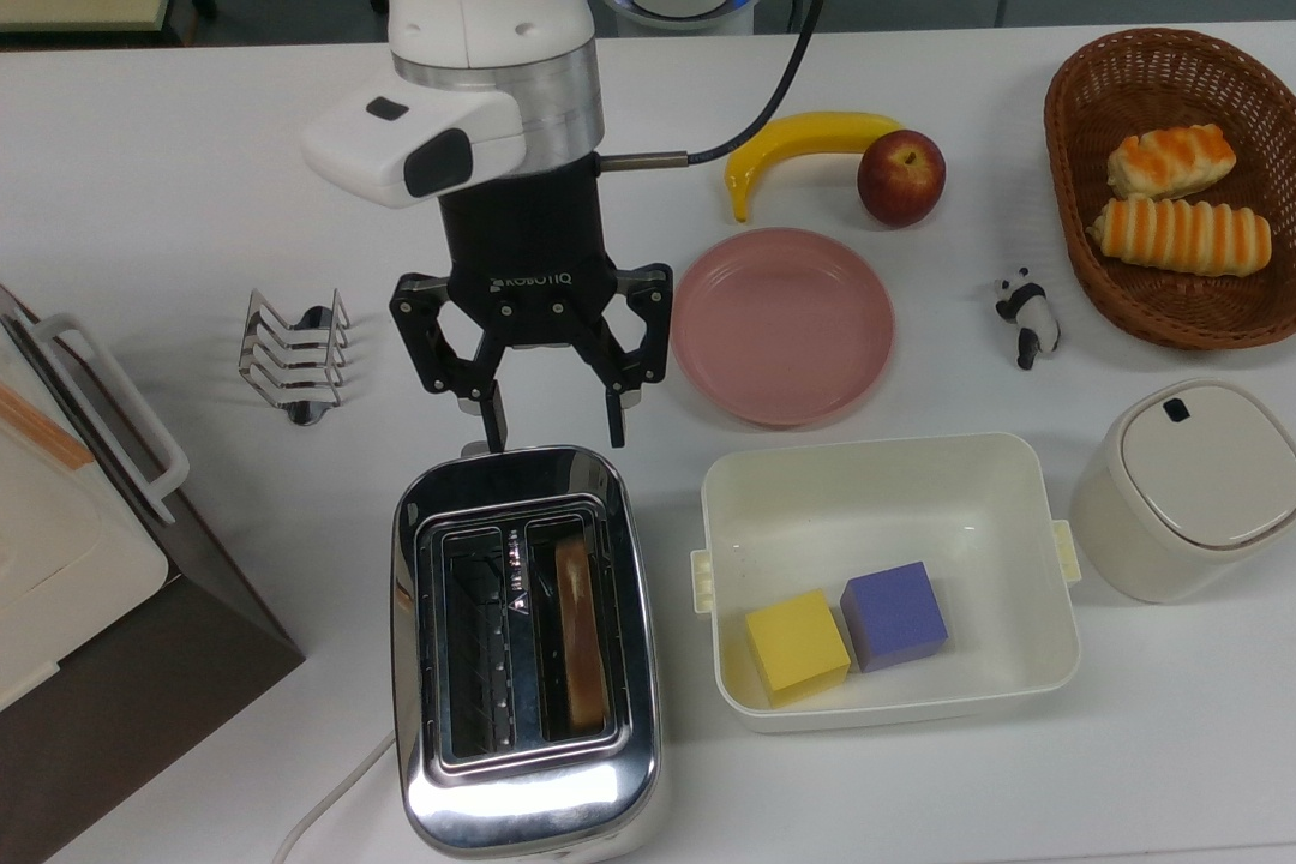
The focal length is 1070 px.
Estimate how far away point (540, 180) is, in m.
0.48
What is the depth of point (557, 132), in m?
0.46
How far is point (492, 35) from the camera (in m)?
0.43
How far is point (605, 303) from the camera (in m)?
0.54
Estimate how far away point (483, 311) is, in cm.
53.8
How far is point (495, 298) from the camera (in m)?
0.53
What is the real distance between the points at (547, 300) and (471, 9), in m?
0.15
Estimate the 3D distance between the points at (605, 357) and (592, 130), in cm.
12.2
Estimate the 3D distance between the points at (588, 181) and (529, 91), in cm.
6.1
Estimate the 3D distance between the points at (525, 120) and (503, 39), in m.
0.03
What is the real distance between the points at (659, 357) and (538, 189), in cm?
11.8
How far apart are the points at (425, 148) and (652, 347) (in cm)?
16.6
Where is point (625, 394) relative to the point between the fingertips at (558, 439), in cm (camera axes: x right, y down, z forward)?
4.1, -2.5, -2.3
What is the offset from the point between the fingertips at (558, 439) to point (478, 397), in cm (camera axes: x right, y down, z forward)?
-3.6, -2.3, -3.5
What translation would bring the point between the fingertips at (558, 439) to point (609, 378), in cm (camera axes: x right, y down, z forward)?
3.4, -3.3, -3.7
